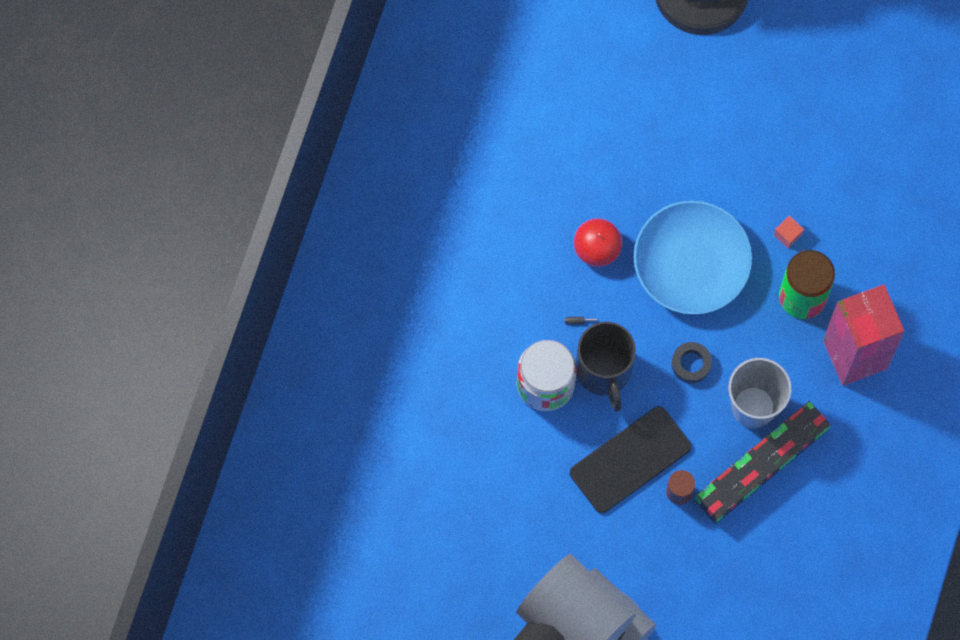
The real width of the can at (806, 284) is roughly 0.06 m.
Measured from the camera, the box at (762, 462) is 5.27 m away.
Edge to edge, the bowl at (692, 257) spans 0.16 m.
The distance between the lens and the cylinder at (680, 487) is 5.25 m.
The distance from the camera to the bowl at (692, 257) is 5.38 m.
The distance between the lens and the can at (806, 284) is 5.25 m.
